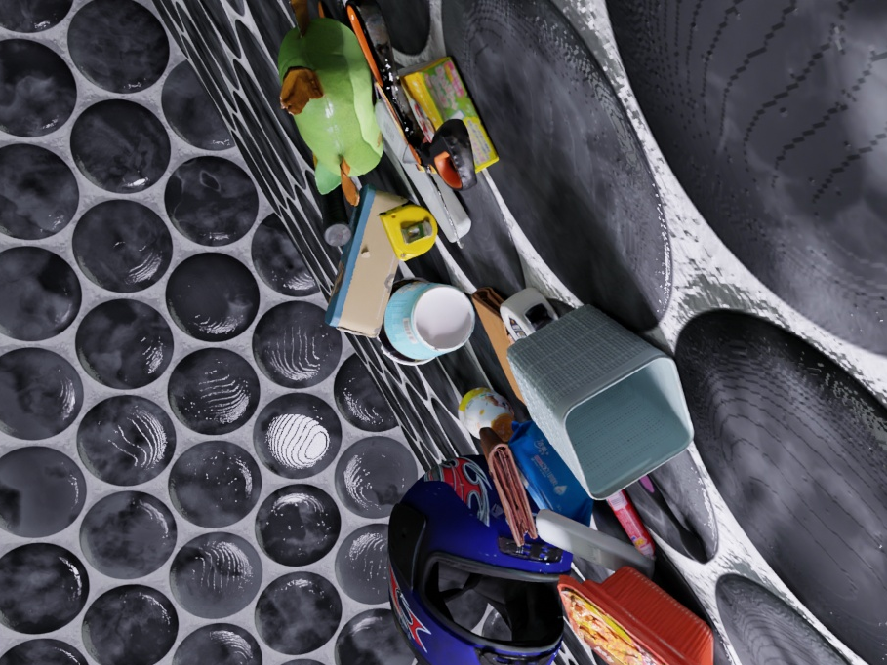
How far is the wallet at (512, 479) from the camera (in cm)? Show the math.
Endpoints: (483, 428), (524, 542)
Physical span ≈ 14.0 cm
Span in the image = √((524 − 483)² + (542 − 428)²) = 121 px
Focal length ≈ 900 px
Depth = focal length × physical span / span in the image = 900 × 14.0 / 121 = 104.1 cm
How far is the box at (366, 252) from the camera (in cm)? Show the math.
Endpoints: (389, 193), (348, 334)
Physical span ≈ 17.2 cm
Span in the image = √((389 − 348)² + (334 − 193)²) = 147 px
Depth = focal length × physical span / span in the image = 900 × 17.2 / 147 = 105.3 cm
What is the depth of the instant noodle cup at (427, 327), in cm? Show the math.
Endpoints: (382, 322), (475, 322)
Physical span ≈ 11.1 cm
Span in the image = 475 − 382 = 93 px
Depth = focal length × physical span / span in the image = 900 × 11.1 / 93 = 107.4 cm
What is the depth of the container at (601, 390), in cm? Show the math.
Endpoints: (561, 316), (650, 473)
Physical span ≈ 13.2 cm
Span in the image = √((650 − 561)² + (473 − 316)²) = 180 px
Depth = focal length × physical span / span in the image = 900 × 13.2 / 180 = 66.0 cm
